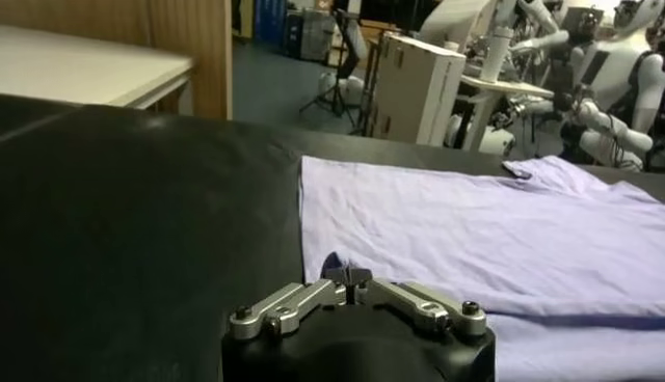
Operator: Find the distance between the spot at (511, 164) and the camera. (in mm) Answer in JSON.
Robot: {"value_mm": 552}
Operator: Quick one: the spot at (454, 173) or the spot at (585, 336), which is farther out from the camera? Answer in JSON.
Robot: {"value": "spot at (454, 173)"}
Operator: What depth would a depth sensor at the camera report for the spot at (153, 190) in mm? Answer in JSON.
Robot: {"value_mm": 346}
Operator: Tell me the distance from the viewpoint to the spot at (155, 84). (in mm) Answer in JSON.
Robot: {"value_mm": 736}
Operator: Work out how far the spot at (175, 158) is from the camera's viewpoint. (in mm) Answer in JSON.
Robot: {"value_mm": 412}
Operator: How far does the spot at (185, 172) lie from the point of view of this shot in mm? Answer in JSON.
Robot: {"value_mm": 384}
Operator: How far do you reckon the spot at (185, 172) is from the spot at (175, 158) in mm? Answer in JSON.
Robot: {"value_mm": 42}
